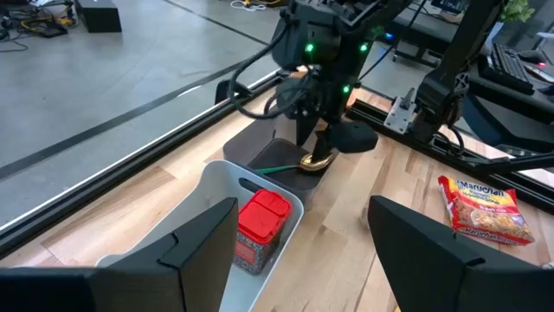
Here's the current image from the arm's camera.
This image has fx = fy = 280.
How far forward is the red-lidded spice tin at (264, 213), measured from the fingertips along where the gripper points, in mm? 176
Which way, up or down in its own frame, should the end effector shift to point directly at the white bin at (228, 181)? down
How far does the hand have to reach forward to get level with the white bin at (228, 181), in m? 0.255
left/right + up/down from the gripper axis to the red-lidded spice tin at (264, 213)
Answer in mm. left 28 and down 108
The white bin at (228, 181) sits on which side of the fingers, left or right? left
